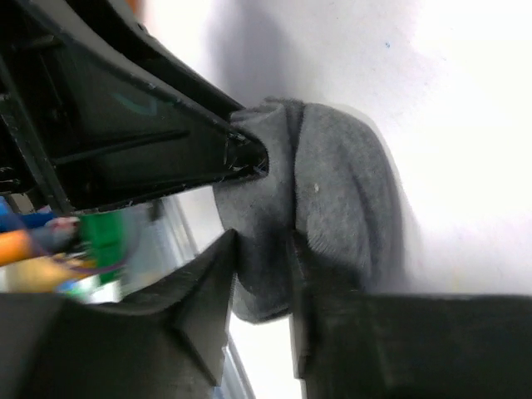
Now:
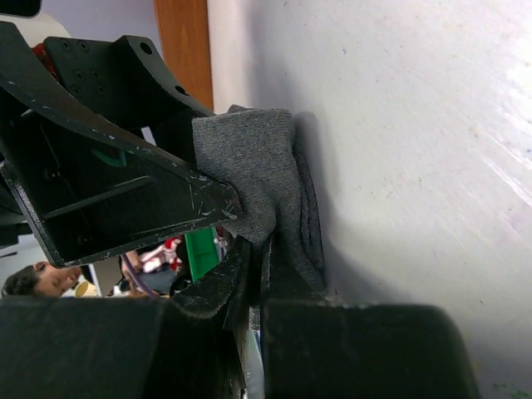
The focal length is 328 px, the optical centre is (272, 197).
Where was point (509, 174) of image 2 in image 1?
out of view
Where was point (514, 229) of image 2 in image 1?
out of view
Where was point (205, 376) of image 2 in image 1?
on the gripper
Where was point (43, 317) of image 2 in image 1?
on the gripper
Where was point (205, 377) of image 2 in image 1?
on the gripper
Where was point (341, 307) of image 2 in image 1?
on the gripper
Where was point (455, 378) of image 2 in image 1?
on the gripper
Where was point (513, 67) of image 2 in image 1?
out of view
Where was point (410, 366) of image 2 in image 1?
on the gripper
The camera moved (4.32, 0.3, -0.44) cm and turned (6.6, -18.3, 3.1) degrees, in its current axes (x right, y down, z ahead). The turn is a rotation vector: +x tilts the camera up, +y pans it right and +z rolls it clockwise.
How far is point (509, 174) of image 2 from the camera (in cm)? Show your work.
Match in image 1: out of view, so can't triangulate
Estimated depth ~ 5.1 cm
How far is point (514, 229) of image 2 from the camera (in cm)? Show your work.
Match in image 1: out of view, so can't triangulate
Estimated depth ~ 5.2 cm
